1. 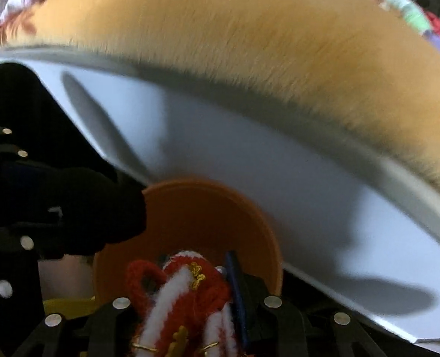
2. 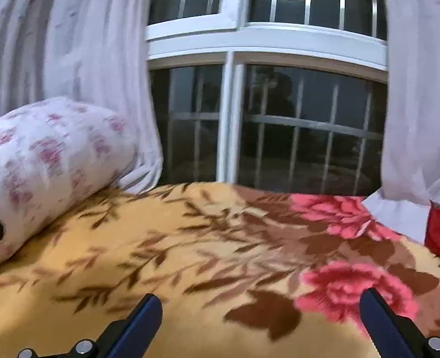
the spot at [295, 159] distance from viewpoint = 76.2 cm
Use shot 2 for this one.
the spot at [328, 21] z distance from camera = 61.5 cm
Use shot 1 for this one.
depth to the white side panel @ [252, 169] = 22.9 cm
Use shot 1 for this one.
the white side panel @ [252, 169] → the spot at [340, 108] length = 13.7 cm
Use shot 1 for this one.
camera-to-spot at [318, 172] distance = 17.4 cm
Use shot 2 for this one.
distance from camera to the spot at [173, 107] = 84.8 cm
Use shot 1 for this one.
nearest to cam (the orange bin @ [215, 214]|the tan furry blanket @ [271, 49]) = the tan furry blanket
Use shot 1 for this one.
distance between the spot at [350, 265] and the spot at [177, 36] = 31.2 cm
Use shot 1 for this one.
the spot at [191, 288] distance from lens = 8.3 cm
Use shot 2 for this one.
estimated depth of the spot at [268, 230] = 51.2 cm
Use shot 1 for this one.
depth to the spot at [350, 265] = 25.6 cm
